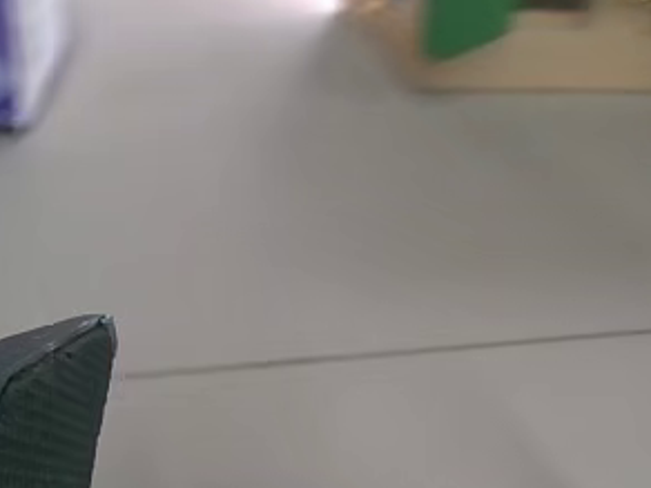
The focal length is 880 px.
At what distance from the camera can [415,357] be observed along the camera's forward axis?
0.650ft

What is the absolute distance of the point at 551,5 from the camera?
0.358 m

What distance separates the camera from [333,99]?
0.349 meters

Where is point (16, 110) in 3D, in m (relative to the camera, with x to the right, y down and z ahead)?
(-0.099, -0.043, 0.285)

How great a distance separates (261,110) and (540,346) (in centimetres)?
16.4

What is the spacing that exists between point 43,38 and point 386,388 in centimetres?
19.7

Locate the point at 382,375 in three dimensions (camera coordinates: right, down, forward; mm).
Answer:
(12, 29, 191)

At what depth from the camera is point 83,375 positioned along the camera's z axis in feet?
0.299

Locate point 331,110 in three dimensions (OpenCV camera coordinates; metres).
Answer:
(0.002, -0.051, 0.339)

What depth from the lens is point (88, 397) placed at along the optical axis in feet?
0.301

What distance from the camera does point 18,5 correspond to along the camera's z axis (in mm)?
272

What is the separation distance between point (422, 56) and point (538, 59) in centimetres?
5.1

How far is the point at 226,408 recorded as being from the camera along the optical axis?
0.573 ft

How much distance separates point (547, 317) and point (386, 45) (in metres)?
0.207

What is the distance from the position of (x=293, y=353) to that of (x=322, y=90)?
182 mm

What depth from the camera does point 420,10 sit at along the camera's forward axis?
0.347 meters

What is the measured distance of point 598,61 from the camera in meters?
0.375
